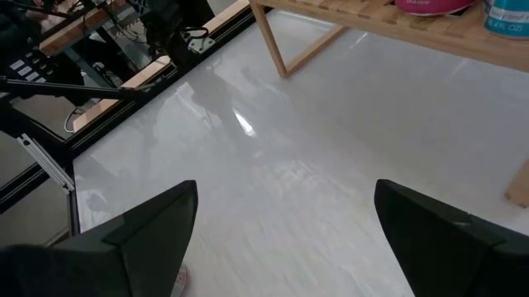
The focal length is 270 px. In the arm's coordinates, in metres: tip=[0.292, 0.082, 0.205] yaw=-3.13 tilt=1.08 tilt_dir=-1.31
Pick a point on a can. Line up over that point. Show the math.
Can: at (511, 13)
Going straight down, the gripper lands at: (366, 291)
Offset right in the image ≈ 0.134 m
Offset up in the image ≈ 0.110 m
Image right, in the arm's axes = (cos(yaw), sin(yaw)) = (cos(-3.13), sin(-3.13)) = (-1.000, -0.012)
Image up, in the arm's axes = (-sin(yaw), cos(yaw)) = (0.012, -1.000)
Move = offset right × image right + offset up × image up = 0.134 × (-1.000, -0.012) + 0.110 × (0.012, -1.000) = (-0.133, -0.112) m
Goal = tip + move = (0.292, 0.082) + (-0.133, -0.112) = (0.159, -0.030) m
Length of the move = √((-0.133)² + (-0.112)²) = 0.174 m
Lined up to begin with (within 0.02 m)? 0.174 ≥ 0.02, so no
